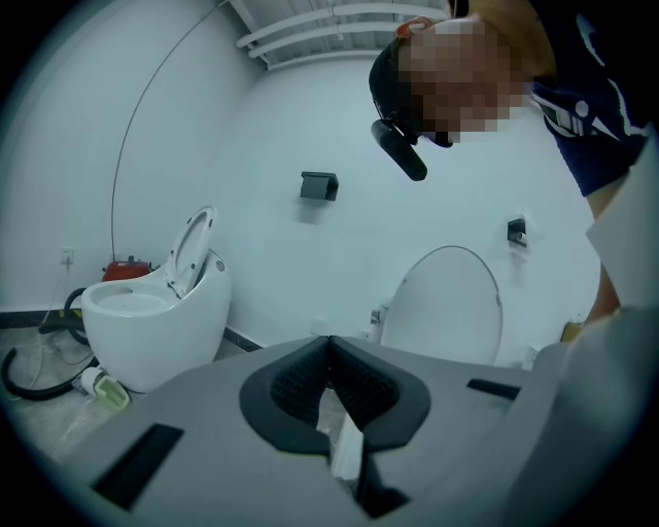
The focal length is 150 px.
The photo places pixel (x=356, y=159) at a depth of 80.5 cm.
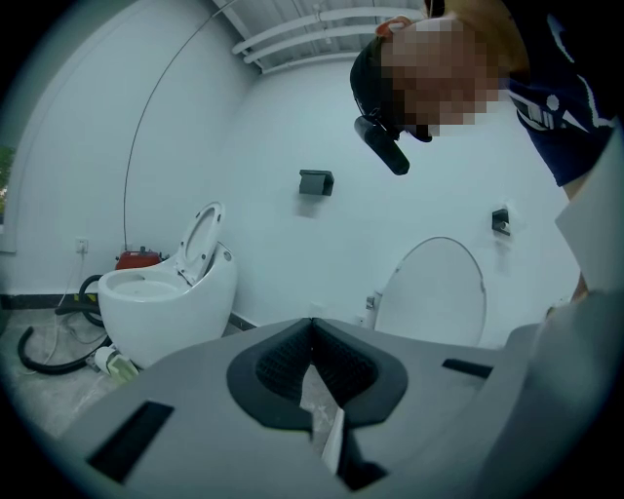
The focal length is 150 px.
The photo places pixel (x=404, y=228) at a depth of 71.6 cm.
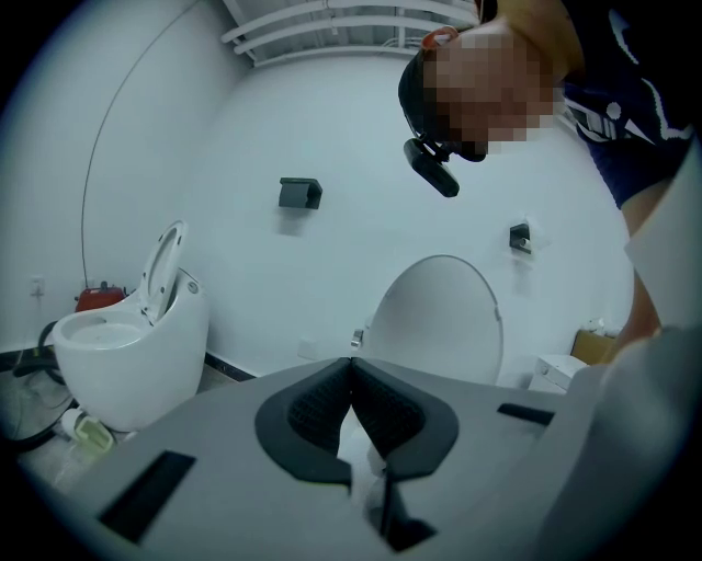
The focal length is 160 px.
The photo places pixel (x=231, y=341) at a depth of 82.5 cm.
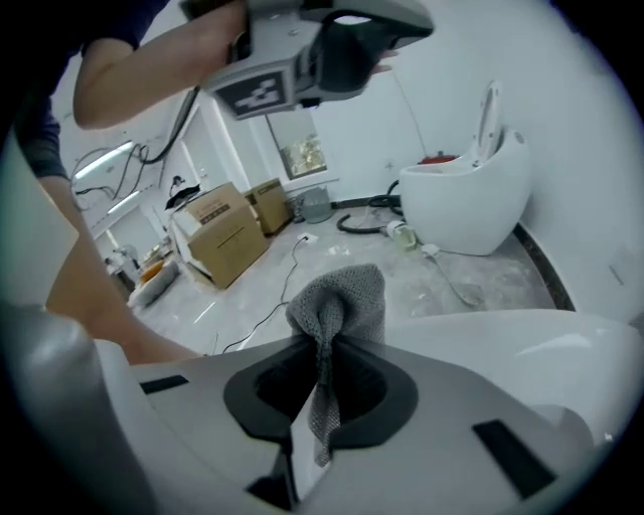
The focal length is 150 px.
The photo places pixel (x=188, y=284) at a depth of 140.8 cm.
